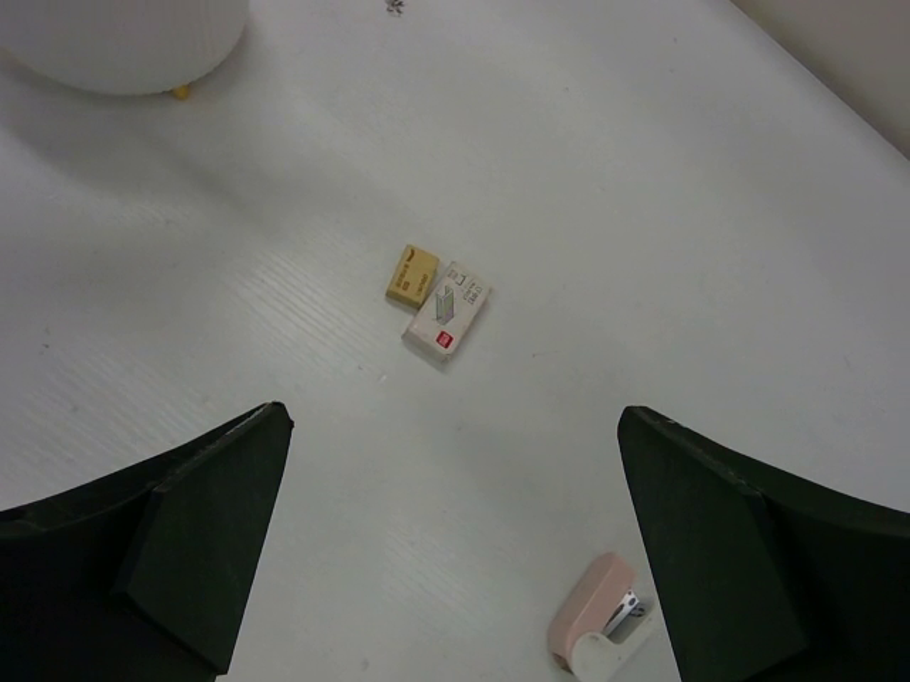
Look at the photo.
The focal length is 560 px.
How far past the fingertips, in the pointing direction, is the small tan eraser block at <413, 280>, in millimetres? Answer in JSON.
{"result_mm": 159}
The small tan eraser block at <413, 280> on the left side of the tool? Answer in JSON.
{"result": true}
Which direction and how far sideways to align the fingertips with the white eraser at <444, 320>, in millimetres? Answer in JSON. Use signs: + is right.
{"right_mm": -4}
